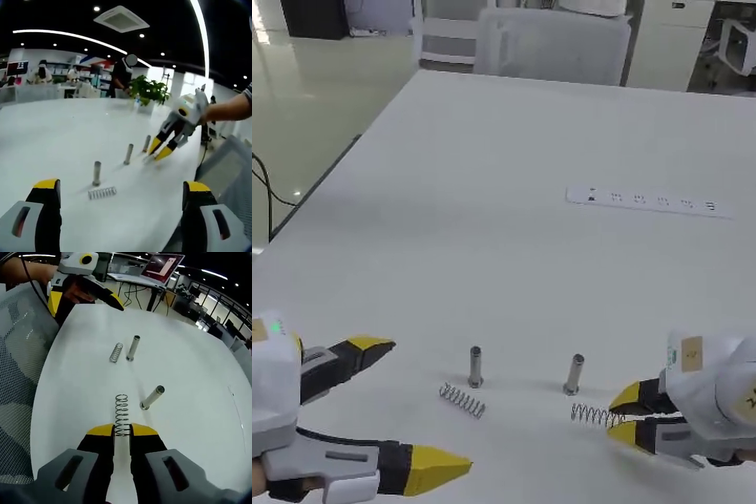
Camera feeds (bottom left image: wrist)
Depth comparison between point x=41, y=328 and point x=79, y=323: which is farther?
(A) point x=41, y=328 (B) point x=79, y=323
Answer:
(B)
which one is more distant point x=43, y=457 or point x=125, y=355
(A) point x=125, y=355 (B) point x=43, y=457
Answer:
(A)
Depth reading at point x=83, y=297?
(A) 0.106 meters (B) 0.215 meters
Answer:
(B)
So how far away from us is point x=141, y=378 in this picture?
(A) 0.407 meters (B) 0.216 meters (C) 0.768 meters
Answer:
(B)
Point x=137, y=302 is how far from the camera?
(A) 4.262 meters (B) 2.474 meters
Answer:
(B)
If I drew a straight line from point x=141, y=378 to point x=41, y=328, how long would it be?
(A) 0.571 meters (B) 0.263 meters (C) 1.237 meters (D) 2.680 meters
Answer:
(B)
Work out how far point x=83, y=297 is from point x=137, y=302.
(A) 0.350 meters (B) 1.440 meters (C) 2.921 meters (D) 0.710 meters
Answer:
(C)
